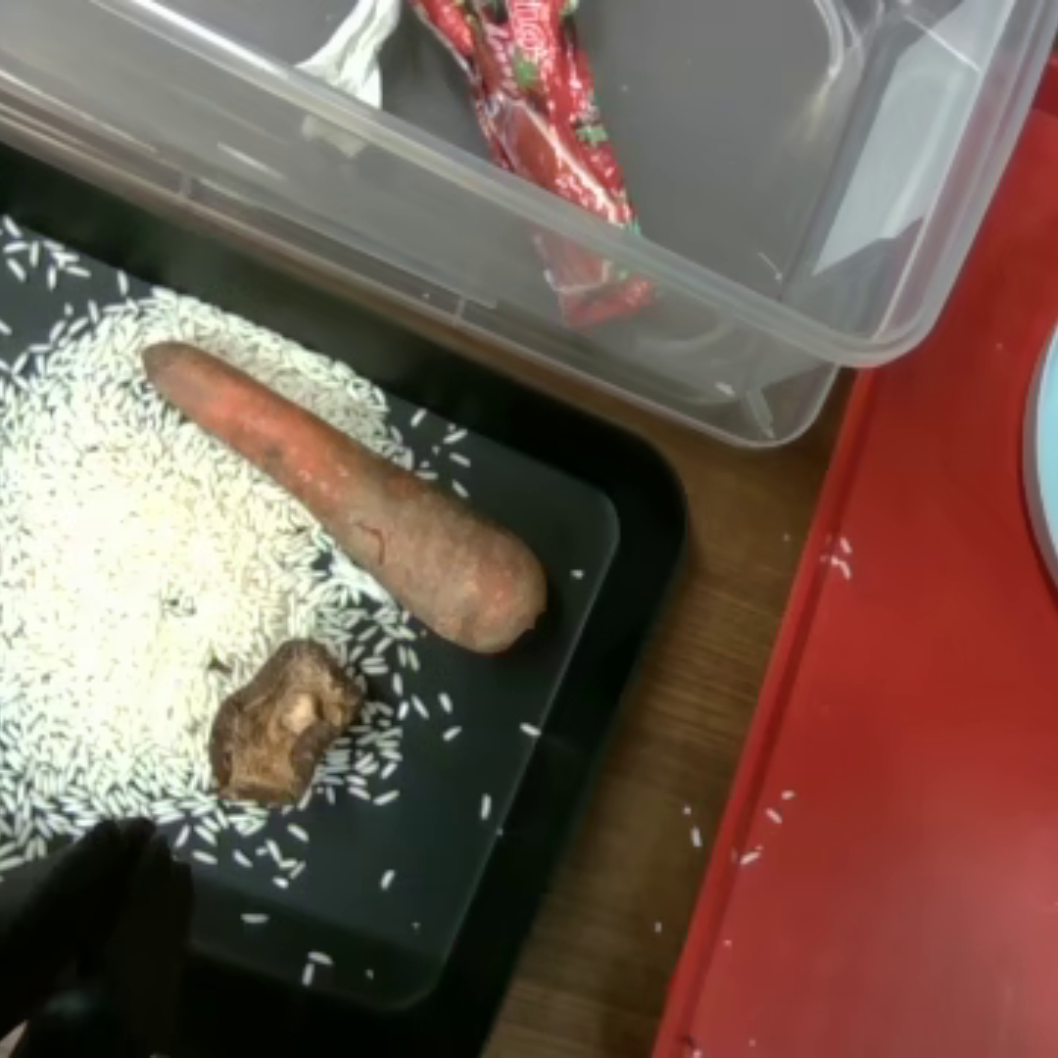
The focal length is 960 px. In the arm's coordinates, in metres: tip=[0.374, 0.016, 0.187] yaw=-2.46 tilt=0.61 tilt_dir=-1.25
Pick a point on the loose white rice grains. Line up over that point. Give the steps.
Loose white rice grains: at (24, 559)
Going straight down, the gripper lands at: (482, 711)
Offset right in the image ≈ -0.125 m
Offset up in the image ≈ 0.041 m
Image right, in the arm's axes = (cos(yaw), sin(yaw)) = (cos(-2.46), sin(-2.46)) = (-0.777, -0.630)
Image up, in the arm's axes = (-sin(yaw), cos(yaw)) = (0.630, -0.777)
Move = offset right × image right + offset up × image up = -0.125 × (-0.777, -0.630) + 0.041 × (0.630, -0.777) = (0.123, 0.047) m
Goal = tip + move = (0.374, 0.016) + (0.123, 0.047) = (0.497, 0.063) m
Distance to move = √(0.123² + 0.047²) = 0.132 m
Lined up to begin with (within 0.02 m)? 0.132 ≥ 0.02, so no
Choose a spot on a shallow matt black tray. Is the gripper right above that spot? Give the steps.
Shallow matt black tray: at (509, 780)
Going straight down, the gripper lands at: (482, 711)
Offset right in the image ≈ 0.009 m
Offset up in the image ≈ -0.021 m
Image right, in the arm's axes = (cos(yaw), sin(yaw)) = (cos(-2.46), sin(-2.46)) = (-0.777, -0.630)
Image up, in the arm's axes = (-sin(yaw), cos(yaw)) = (0.630, -0.777)
Move = offset right × image right + offset up × image up = 0.009 × (-0.777, -0.630) + (-0.021) × (0.630, -0.777) = (-0.020, 0.011) m
Goal = tip + move = (0.374, 0.016) + (-0.020, 0.011) = (0.354, 0.027) m
Distance to move = √((-0.020)² + 0.011²) = 0.023 m
Lined up (within 0.02 m)? 0.023 ≥ 0.02, so no
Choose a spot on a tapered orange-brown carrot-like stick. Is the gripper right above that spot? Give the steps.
Tapered orange-brown carrot-like stick: at (351, 504)
Going straight down, the gripper lands at: (482, 711)
Offset right in the image ≈ -0.039 m
Offset up in the image ≈ 0.057 m
Image right, in the arm's axes = (cos(yaw), sin(yaw)) = (cos(-2.46), sin(-2.46)) = (-0.777, -0.630)
Image up, in the arm's axes = (-sin(yaw), cos(yaw)) = (0.630, -0.777)
Move = offset right × image right + offset up × image up = -0.039 × (-0.777, -0.630) + 0.057 × (0.630, -0.777) = (0.066, -0.020) m
Goal = tip + move = (0.374, 0.016) + (0.066, -0.020) = (0.440, -0.004) m
Distance to move = √(0.066² + (-0.020)²) = 0.069 m
Lined up (within 0.02 m)? 0.069 ≥ 0.02, so no
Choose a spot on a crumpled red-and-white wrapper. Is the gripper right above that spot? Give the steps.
Crumpled red-and-white wrapper: at (539, 133)
Going straight down, the gripper lands at: (482, 711)
Offset right in the image ≈ 0.010 m
Offset up in the image ≈ 0.173 m
Image right, in the arm's axes = (cos(yaw), sin(yaw)) = (cos(-2.46), sin(-2.46)) = (-0.777, -0.630)
Image up, in the arm's axes = (-sin(yaw), cos(yaw)) = (0.630, -0.777)
Move = offset right × image right + offset up × image up = 0.010 × (-0.777, -0.630) + 0.173 × (0.630, -0.777) = (0.101, -0.141) m
Goal = tip + move = (0.374, 0.016) + (0.101, -0.141) = (0.475, -0.125) m
Distance to move = √(0.101² + (-0.141)²) = 0.173 m
Lined up (within 0.02 m)? 0.173 ≥ 0.02, so no
